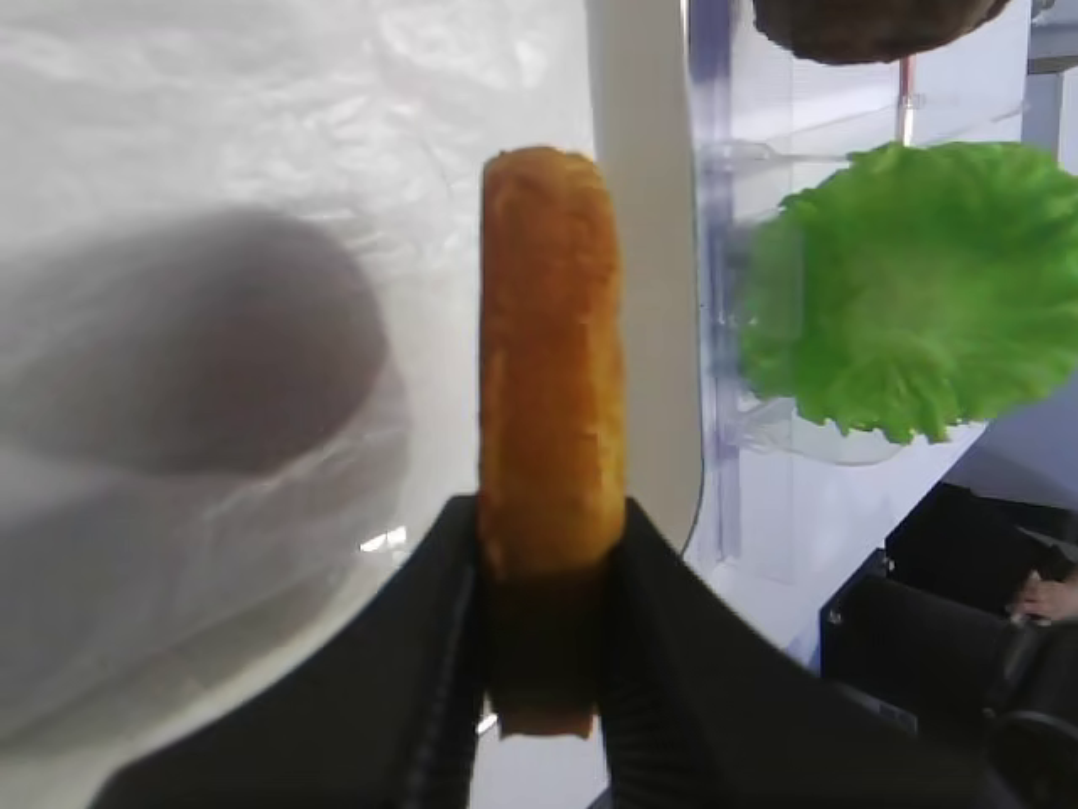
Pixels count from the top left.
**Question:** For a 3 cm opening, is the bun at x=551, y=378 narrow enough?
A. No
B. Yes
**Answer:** B.

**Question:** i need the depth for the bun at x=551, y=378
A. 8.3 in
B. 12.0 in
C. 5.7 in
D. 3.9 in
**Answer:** D.

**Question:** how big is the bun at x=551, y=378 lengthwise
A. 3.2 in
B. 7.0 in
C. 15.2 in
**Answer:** A.

